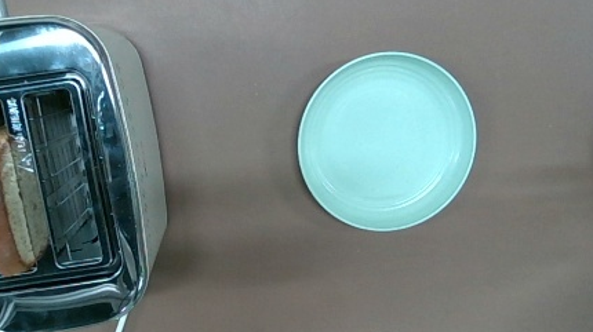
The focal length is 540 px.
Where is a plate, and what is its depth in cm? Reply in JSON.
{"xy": [389, 126], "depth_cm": 59.8}
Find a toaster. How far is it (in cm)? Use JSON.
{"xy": [61, 81], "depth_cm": 39.5}
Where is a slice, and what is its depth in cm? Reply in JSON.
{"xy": [6, 189], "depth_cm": 37.2}
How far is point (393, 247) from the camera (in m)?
0.627
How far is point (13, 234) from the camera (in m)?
0.374
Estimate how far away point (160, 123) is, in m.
0.588
